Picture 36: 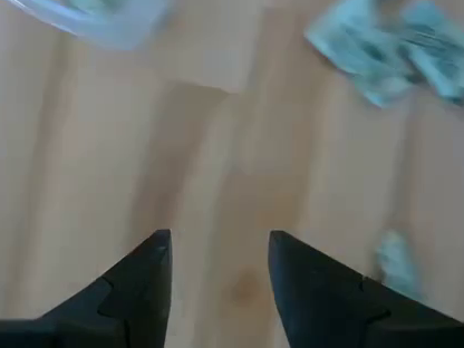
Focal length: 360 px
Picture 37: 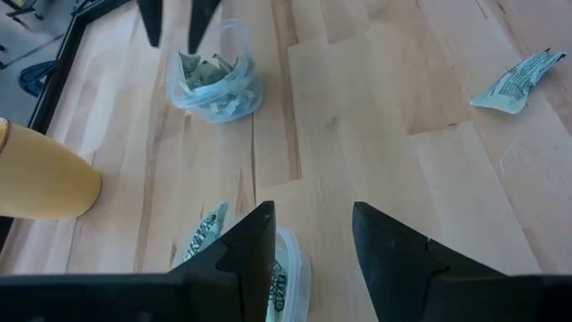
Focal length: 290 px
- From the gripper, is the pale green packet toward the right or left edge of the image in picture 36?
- Right
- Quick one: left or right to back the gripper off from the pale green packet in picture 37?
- Left
